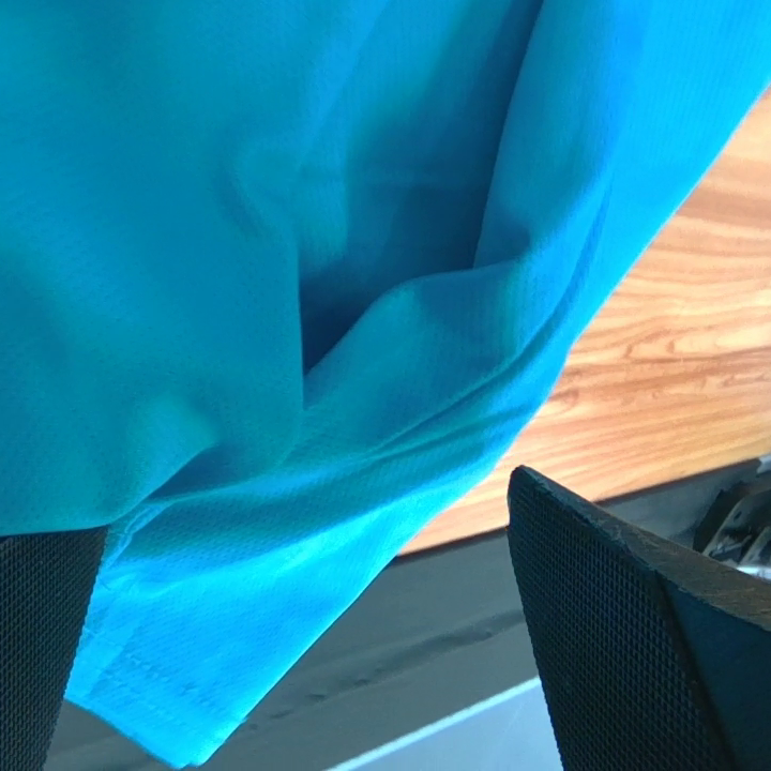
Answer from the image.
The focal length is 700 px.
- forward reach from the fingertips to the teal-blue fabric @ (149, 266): 1.2cm.
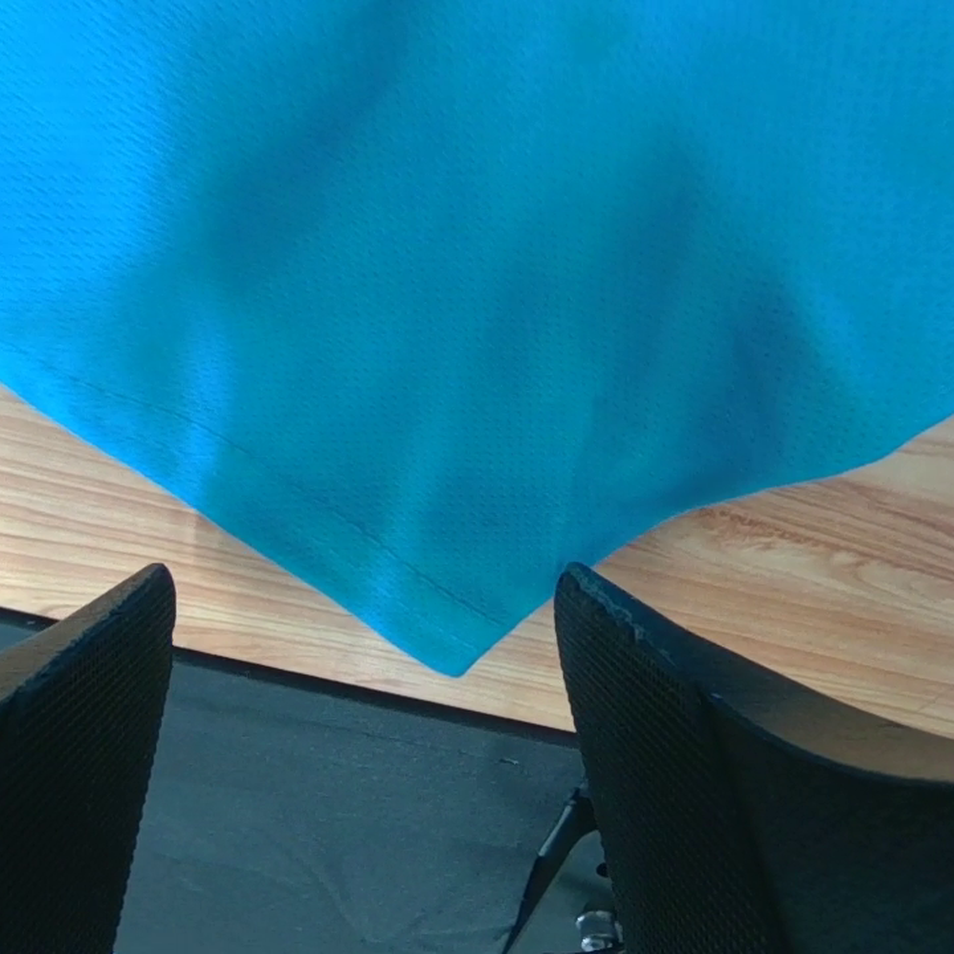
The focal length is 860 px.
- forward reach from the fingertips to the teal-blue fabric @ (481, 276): 2.2cm.
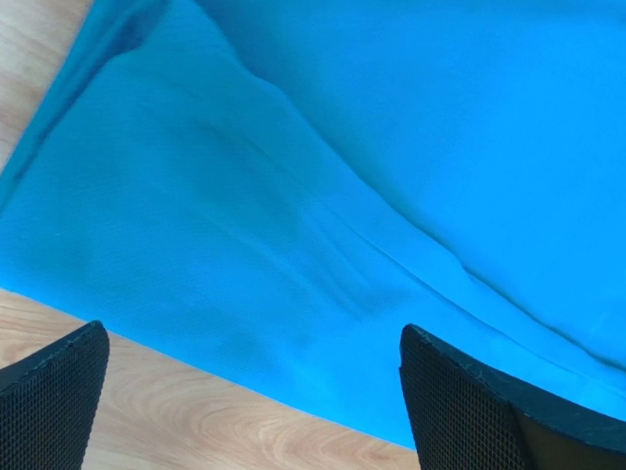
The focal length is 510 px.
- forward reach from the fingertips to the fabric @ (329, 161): 7.3cm.
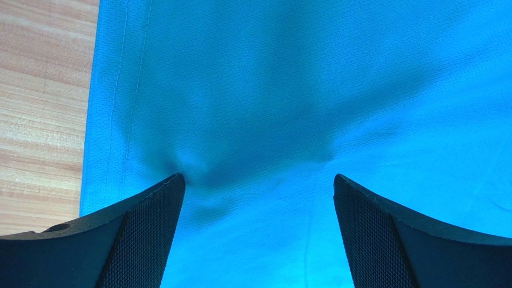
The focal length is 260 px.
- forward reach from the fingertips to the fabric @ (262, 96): 2.3cm.
